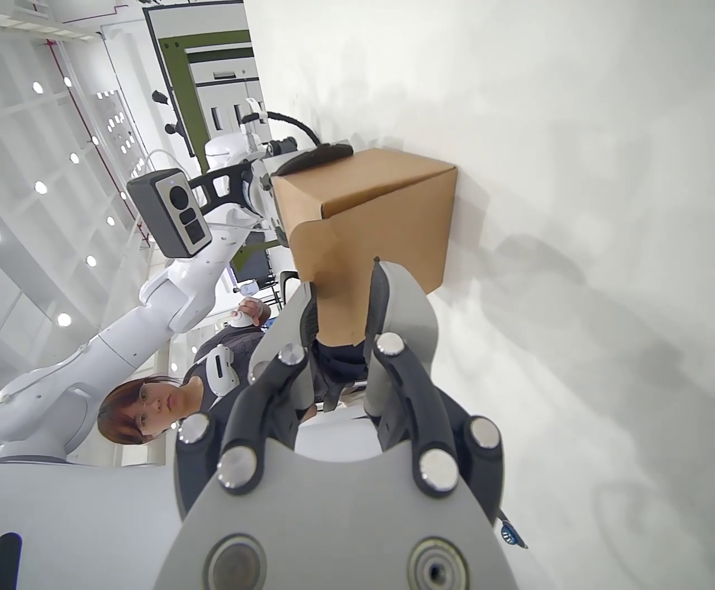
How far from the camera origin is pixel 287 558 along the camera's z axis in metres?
0.042

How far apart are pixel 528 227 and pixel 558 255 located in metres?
0.017

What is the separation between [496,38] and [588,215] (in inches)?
3.01

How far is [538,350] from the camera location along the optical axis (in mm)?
127

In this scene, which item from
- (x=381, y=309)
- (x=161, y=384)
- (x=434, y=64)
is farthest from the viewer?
(x=161, y=384)

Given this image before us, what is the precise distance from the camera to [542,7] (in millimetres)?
77

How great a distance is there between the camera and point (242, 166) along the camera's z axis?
0.896 ft

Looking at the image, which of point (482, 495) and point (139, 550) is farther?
point (139, 550)

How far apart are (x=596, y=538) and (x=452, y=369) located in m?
0.124

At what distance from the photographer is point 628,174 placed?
0.073 m

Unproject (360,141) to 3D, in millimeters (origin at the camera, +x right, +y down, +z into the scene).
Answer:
(11, -120, 225)

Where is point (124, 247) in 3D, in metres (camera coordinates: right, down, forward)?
(-5.076, -0.797, 5.895)

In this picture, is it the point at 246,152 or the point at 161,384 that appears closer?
the point at 246,152

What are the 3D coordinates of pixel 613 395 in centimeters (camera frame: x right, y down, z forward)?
(10.7, 4.6, 9.7)

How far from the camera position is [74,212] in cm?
459.4

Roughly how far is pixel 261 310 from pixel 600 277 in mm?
1016

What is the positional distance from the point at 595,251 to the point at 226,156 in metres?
0.348

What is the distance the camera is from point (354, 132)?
22.9cm

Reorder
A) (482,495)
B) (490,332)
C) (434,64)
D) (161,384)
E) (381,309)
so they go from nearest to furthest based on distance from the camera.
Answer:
(482,495), (381,309), (434,64), (490,332), (161,384)

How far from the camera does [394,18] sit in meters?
0.140

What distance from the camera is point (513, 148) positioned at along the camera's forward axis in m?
0.106

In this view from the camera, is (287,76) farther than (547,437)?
Yes

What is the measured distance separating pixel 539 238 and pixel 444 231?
5.5cm
